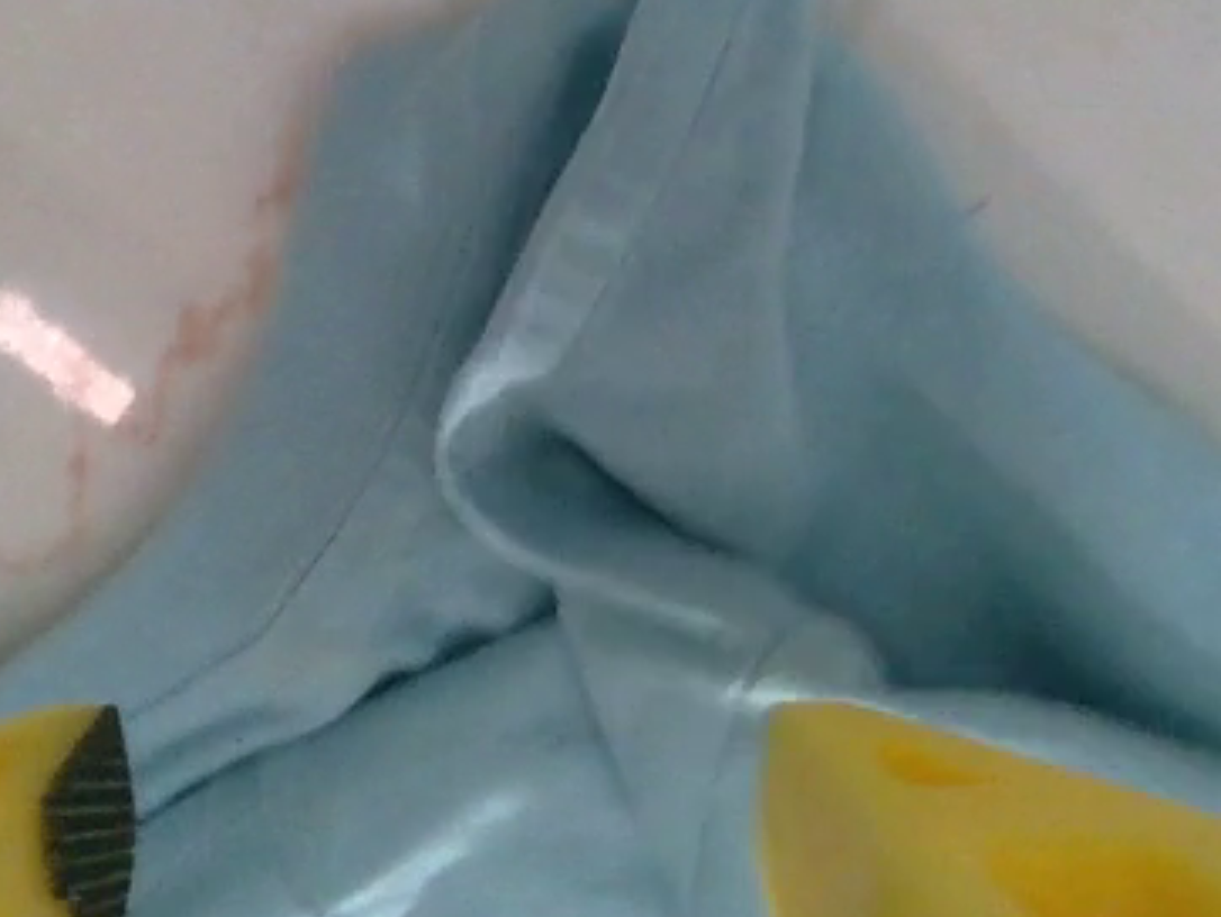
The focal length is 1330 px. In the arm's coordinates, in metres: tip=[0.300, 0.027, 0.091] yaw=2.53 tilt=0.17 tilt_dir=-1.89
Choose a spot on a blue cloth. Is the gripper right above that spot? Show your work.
Blue cloth: at (656, 429)
Going straight down, the gripper lands at: (466, 428)
Gap right in the picture ≈ 0.022 m
Gap up in the picture ≈ 0.000 m
Picture right, in the arm's axes = (cos(yaw), sin(yaw)) = (cos(2.53), sin(2.53)) = (-0.819, 0.574)
Picture up, in the arm's axes = (-sin(yaw), cos(yaw)) = (-0.574, -0.819)
Move = gap right × picture right + gap up × picture up = 0.022 × (-0.819, 0.574) + 0.000 × (-0.574, -0.819) = (-0.018, 0.013) m
New position = tip + move = (0.300, 0.027) + (-0.018, 0.013) = (0.282, 0.040) m
Distance to move = √((-0.018)² + 0.013²) = 0.022 m
Lined up (within 0.02 m)? 0.022 ≥ 0.02, so no
